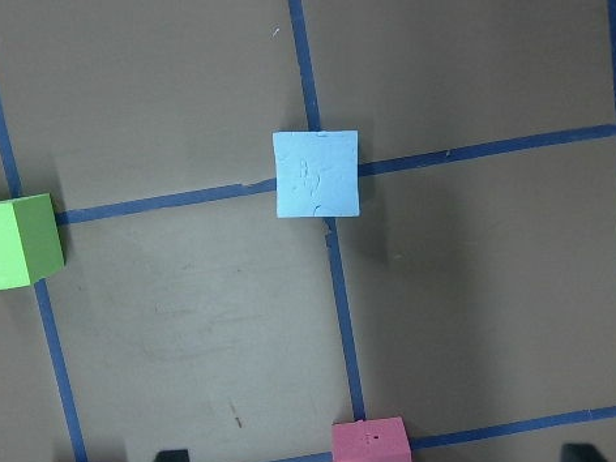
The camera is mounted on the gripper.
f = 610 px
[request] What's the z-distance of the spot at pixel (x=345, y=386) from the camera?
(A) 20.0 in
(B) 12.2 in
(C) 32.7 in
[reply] A
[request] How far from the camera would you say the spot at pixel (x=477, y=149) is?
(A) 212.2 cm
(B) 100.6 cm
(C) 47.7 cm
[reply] C
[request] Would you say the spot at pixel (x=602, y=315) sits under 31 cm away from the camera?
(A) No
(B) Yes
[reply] A
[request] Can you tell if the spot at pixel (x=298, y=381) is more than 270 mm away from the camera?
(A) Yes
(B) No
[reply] A
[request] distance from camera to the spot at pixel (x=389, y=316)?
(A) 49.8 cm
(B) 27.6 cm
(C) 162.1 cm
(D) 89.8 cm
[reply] A
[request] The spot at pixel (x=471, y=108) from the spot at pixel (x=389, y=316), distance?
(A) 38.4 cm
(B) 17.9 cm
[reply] B
